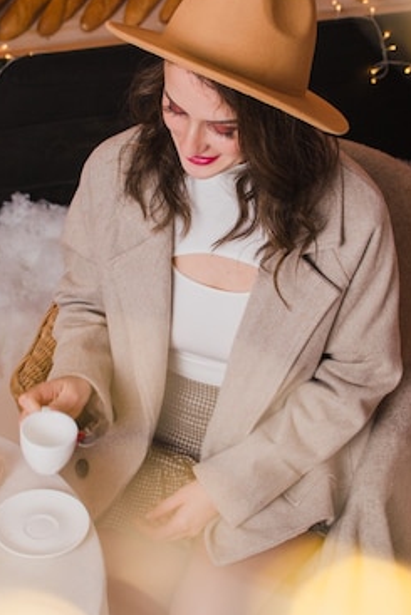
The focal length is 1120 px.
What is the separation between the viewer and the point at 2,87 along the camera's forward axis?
2818mm

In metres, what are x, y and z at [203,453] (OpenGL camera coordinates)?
(0.00, -0.21, -1.63)

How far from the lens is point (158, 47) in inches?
52.2

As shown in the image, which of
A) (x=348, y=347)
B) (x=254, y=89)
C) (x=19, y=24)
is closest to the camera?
(x=254, y=89)

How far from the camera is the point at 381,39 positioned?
3075 millimetres

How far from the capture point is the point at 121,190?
1603 mm

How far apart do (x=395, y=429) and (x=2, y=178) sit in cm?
169

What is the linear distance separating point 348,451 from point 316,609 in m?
0.23

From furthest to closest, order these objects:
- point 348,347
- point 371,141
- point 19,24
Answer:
point 371,141 → point 19,24 → point 348,347

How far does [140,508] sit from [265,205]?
0.50 m

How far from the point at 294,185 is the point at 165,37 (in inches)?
10.1

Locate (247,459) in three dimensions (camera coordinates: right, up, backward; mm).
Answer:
(59, -214, -1576)

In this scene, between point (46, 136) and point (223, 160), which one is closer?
point (223, 160)

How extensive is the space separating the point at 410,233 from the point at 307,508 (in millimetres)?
418

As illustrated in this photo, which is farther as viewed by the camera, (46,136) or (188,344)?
(46,136)

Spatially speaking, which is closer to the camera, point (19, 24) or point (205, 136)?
point (205, 136)

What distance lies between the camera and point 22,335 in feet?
8.65

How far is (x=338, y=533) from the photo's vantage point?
1599mm

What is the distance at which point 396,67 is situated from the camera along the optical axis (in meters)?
3.17

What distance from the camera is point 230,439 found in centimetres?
161

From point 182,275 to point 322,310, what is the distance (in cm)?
21

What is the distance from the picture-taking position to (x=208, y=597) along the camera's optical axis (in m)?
1.58

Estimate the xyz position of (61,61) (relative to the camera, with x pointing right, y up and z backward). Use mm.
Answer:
(-362, 618, -2813)
